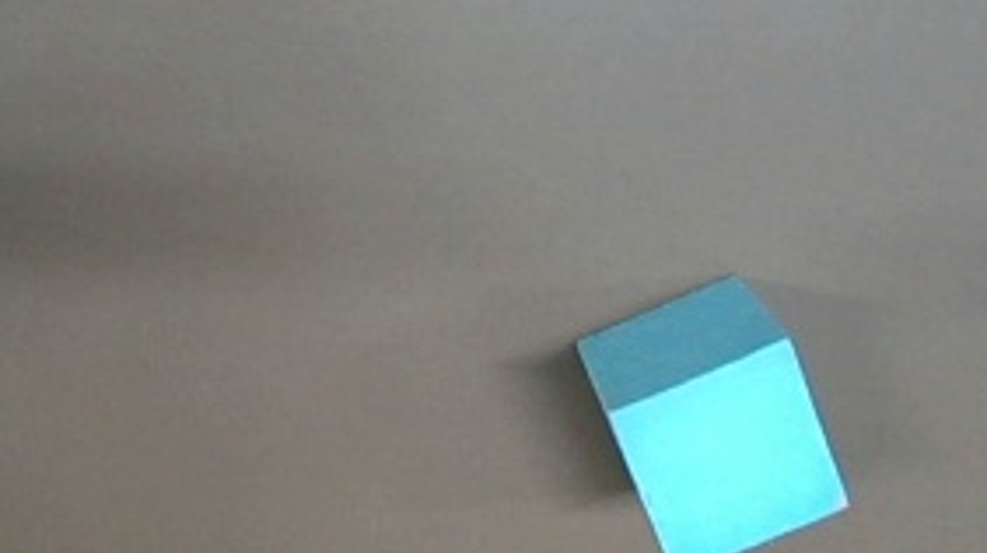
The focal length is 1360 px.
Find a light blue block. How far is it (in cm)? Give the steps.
Position in the image: (701, 379)
Edges: (668, 306), (766, 542)
Size in pixels = sqrt((766 - 668)**2 + (542 - 306)**2) = 256 px
Physical size ~ 7.8 cm
Depth = focal length * physical size / size in pixels = 1360 * 7.8 / 256 = 41.4 cm
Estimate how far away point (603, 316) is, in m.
0.456
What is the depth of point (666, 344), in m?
0.427
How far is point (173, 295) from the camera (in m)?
0.441
